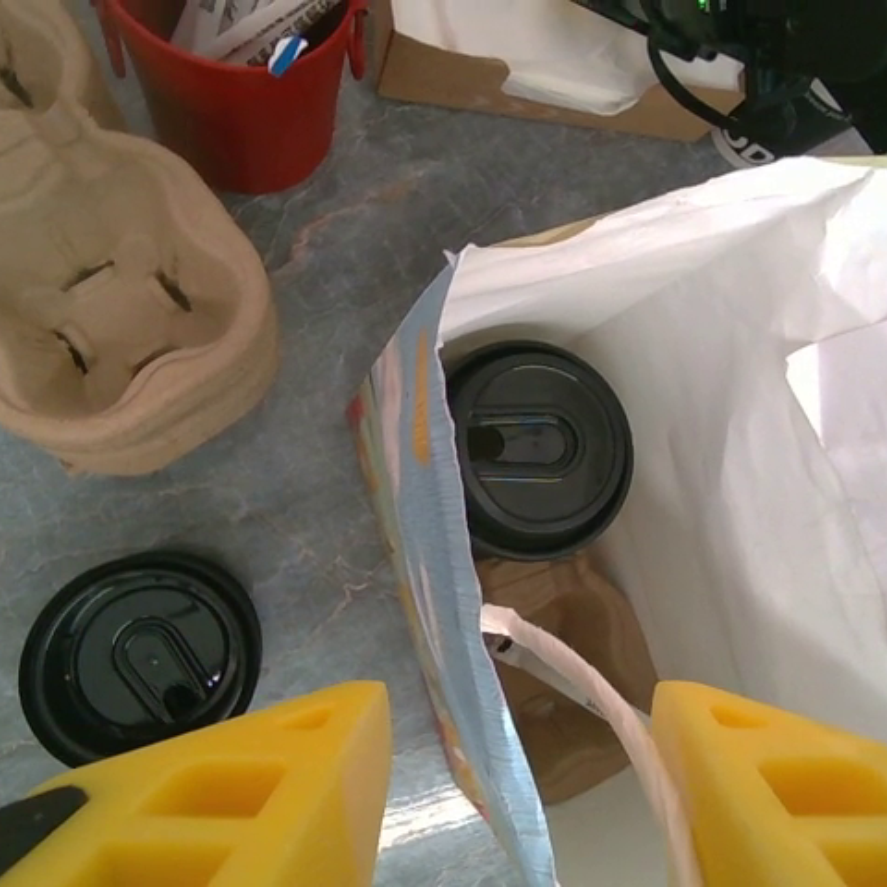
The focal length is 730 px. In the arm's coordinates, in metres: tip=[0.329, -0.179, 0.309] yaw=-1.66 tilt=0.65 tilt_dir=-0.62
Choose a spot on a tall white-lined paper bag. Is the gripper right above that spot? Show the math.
Tall white-lined paper bag: pixel (815, 481)
Where the gripper would land: (320, 569)
Offset right in the image ≈ 0.131 m
Offset up in the image ≈ 0.035 m
Image right, in the arm's axes = (cos(yaw), sin(yaw)) = (cos(-1.66), sin(-1.66)) = (-0.089, -0.996)
Image up, in the arm's axes = (-sin(yaw), cos(yaw)) = (0.996, -0.089)
Move = offset right × image right + offset up × image up = 0.131 × (-0.089, -0.996) + 0.035 × (0.996, -0.089) = (0.023, -0.134) m
Target = tip + move = (0.329, -0.179) + (0.023, -0.134) = (0.352, -0.313) m
Length of the move = √(0.023² + (-0.134)²) = 0.136 m
Lined up (within 0.02 m)? 0.136 ≥ 0.02, so no
